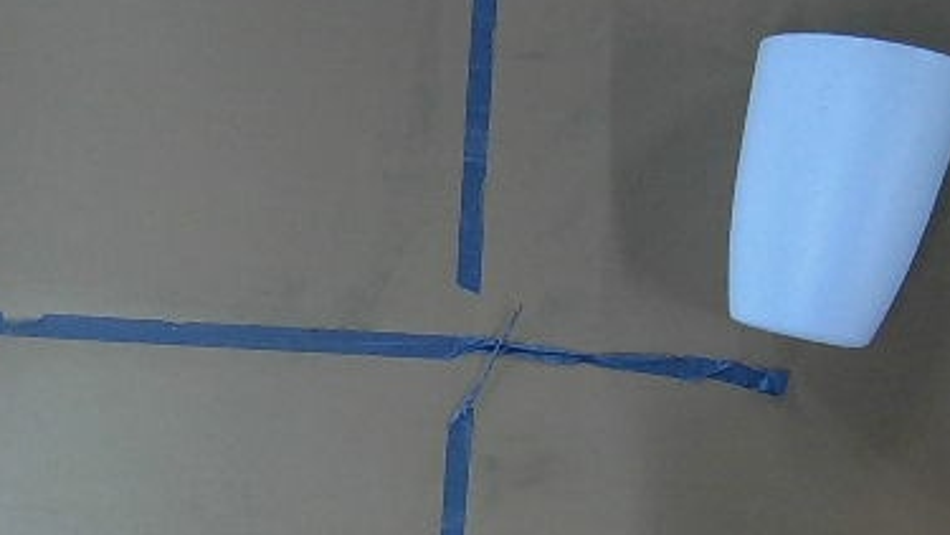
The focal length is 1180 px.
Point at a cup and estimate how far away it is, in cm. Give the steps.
Position in the image: (852, 125)
Edges: (812, 338), (871, 39)
Apparent size = √((871 - 812)² + (338 - 39)²) = 305 px
Real size ≈ 10.6 cm
Distance = focal length × real size / apparent size = 1180 × 10.6 / 305 = 41.0 cm
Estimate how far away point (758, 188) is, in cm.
44.0
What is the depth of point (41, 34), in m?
0.47
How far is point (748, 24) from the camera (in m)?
0.48
